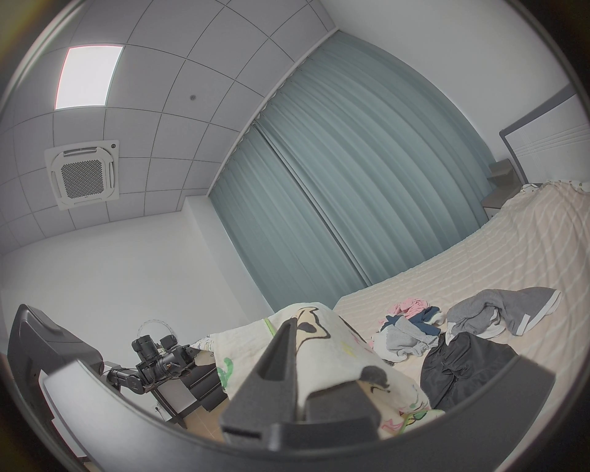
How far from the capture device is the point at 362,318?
0.952 meters

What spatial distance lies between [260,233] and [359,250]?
1.354 meters

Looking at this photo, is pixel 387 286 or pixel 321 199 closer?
pixel 387 286

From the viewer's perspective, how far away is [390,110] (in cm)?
109.3

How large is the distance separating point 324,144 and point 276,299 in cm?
218.3

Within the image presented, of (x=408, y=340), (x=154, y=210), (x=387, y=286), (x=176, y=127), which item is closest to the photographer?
(x=408, y=340)

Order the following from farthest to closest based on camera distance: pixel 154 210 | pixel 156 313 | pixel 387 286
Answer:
pixel 154 210
pixel 156 313
pixel 387 286

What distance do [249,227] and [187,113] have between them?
1713 millimetres

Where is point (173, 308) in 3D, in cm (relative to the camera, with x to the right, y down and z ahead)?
(-170.5, 100.5, 177.8)

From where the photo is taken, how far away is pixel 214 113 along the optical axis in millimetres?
1505

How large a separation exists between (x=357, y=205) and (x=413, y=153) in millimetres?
715

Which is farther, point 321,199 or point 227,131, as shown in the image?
point 227,131

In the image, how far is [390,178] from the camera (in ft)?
4.181

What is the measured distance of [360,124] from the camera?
1.279m

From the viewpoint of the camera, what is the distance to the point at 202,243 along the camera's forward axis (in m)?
2.360

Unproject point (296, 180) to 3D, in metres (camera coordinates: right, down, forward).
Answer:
(0.026, -0.641, 1.760)

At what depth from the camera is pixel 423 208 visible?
1172 millimetres

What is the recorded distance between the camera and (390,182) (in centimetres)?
128.1

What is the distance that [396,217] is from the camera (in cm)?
131.9

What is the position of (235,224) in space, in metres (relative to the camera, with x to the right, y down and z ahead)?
(-0.966, -0.202, 2.506)

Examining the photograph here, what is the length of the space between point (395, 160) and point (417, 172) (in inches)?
8.83

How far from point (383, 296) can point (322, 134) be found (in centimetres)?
163.0

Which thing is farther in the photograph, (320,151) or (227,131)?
(227,131)
